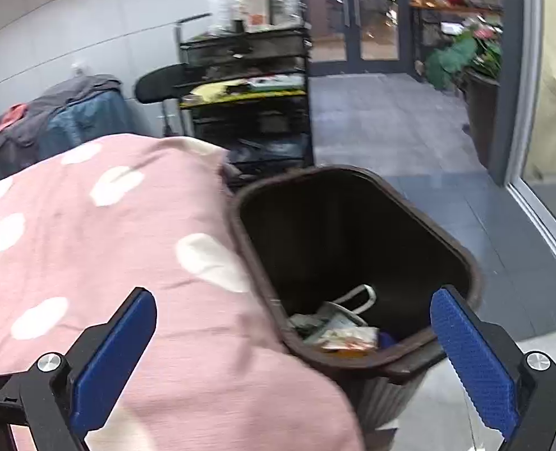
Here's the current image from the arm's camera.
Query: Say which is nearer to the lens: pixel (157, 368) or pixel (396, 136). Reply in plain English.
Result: Between pixel (157, 368) and pixel (396, 136), the lens is nearest to pixel (157, 368).
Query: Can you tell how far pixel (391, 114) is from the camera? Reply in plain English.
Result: From the viewpoint of this photo, pixel (391, 114) is 2.83 meters away.
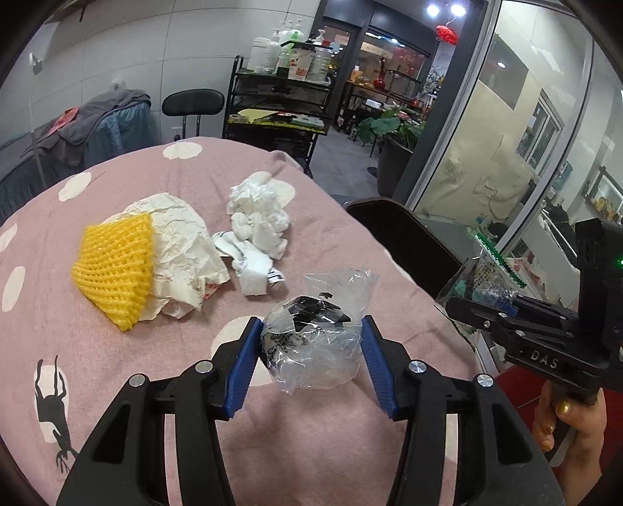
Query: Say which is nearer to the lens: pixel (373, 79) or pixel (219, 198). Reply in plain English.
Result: Between pixel (373, 79) and pixel (219, 198), the lens is nearest to pixel (219, 198).
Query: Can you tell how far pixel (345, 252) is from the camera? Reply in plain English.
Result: From the viewpoint of this photo, pixel (345, 252) is 0.24 meters away.
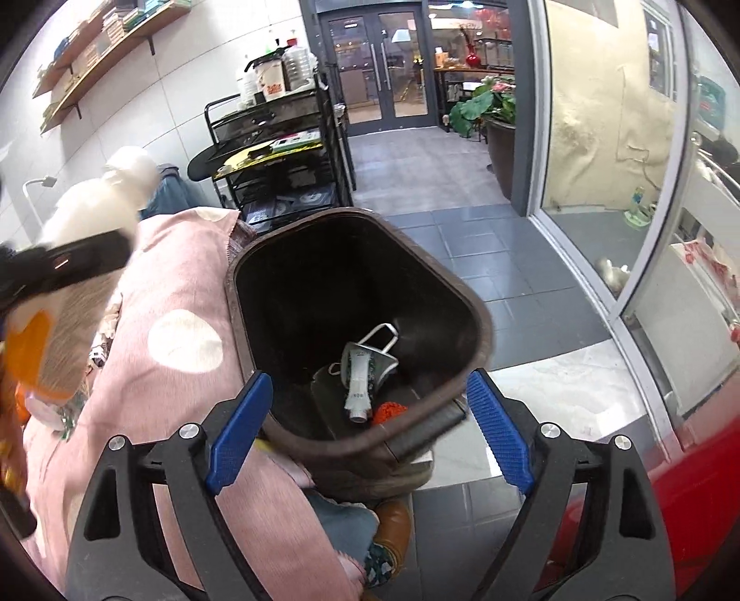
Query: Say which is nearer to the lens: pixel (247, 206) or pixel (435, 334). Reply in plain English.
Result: Between pixel (247, 206) and pixel (435, 334), the lens is nearest to pixel (435, 334).
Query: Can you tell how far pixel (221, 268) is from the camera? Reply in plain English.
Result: From the viewpoint of this photo, pixel (221, 268) is 0.32 meters away.
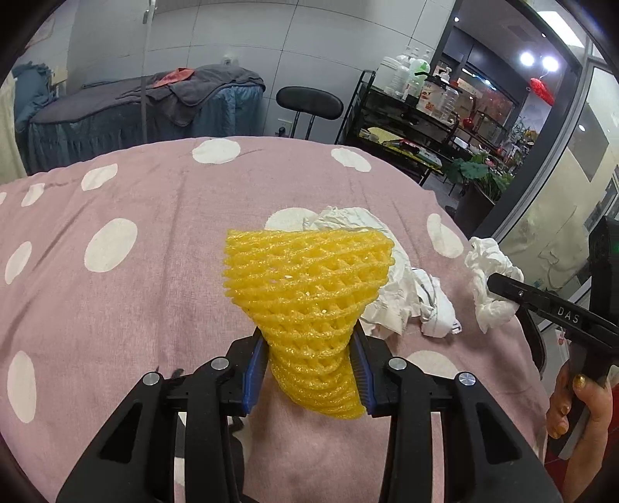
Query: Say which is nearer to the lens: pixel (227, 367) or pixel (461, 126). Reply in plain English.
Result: Between pixel (227, 367) and pixel (461, 126), the lens is nearest to pixel (227, 367).
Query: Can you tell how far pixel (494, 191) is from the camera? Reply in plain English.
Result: From the viewpoint of this photo, pixel (494, 191) is 1.67 meters away.
